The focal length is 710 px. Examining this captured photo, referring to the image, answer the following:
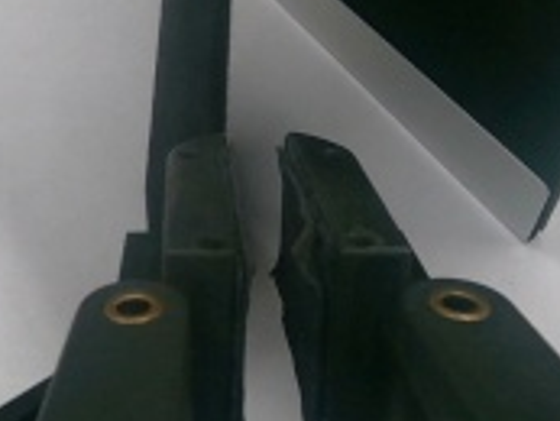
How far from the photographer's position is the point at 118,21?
20.6 cm

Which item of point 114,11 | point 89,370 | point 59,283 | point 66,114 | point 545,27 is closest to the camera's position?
point 89,370

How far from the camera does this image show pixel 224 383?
3.06 inches

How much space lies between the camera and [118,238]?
0.17 m

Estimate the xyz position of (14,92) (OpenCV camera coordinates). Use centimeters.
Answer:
(-7.4, -3.3, 18.8)

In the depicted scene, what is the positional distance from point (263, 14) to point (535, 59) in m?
0.10

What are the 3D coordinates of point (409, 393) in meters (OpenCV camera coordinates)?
(0.013, 0.018, 0.074)

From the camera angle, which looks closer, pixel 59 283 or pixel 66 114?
pixel 59 283

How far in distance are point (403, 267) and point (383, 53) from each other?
0.12m

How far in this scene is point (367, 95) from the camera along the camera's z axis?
19.9cm

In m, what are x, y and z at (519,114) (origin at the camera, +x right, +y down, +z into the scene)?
(0.050, -0.021, 0.155)

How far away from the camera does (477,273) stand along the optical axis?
0.17 meters

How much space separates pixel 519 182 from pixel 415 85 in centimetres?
3.6

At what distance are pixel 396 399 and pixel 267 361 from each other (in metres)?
0.08

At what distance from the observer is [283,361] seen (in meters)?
0.15

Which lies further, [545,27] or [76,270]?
[76,270]

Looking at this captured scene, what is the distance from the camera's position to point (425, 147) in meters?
0.19

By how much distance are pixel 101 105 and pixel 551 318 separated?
0.12m

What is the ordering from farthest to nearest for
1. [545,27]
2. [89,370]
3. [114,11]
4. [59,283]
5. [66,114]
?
1. [114,11]
2. [66,114]
3. [59,283]
4. [545,27]
5. [89,370]

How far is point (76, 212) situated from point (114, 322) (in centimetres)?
10.8

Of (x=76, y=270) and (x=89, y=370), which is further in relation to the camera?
(x=76, y=270)

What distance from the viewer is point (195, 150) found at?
95 mm

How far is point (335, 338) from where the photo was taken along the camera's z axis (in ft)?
0.26
